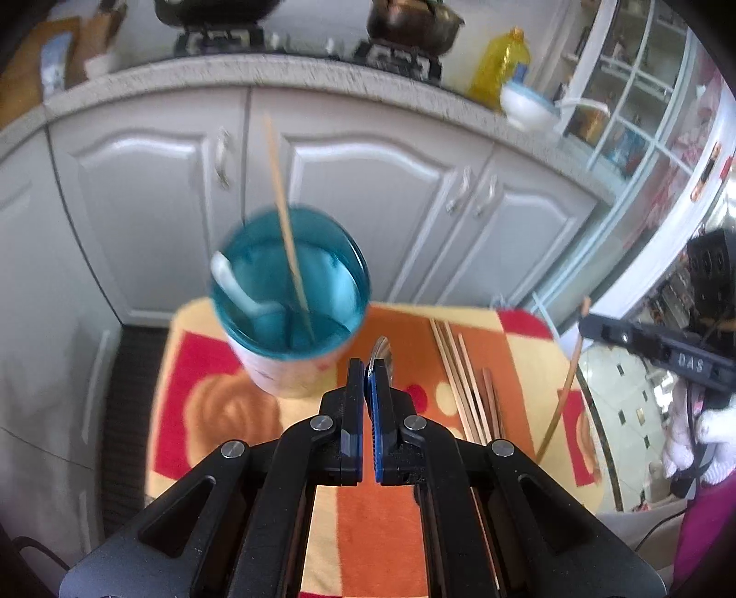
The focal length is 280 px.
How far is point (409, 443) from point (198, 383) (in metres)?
0.25

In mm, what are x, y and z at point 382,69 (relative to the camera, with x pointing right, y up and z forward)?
(32, 392, 363)

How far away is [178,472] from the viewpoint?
0.603 feet

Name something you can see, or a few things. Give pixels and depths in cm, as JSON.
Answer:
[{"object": "metal spoon", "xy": [381, 352], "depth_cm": 13.2}, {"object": "white spoon", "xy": [229, 280], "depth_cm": 18.3}]

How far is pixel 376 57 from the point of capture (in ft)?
1.64

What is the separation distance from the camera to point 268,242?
9.15 inches

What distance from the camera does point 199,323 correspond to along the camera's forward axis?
0.948ft

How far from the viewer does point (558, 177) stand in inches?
19.82

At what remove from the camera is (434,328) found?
0.37 m

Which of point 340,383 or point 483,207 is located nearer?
point 340,383

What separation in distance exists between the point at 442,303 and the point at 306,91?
680 mm

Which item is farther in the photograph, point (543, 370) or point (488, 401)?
point (543, 370)

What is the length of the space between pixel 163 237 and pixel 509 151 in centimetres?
72.4

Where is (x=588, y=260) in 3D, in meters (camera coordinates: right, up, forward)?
(0.718, 0.129, 0.694)

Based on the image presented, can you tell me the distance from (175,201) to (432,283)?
64.4cm

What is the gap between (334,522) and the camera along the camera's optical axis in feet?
0.65

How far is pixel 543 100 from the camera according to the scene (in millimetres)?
368

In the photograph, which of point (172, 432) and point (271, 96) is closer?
point (172, 432)
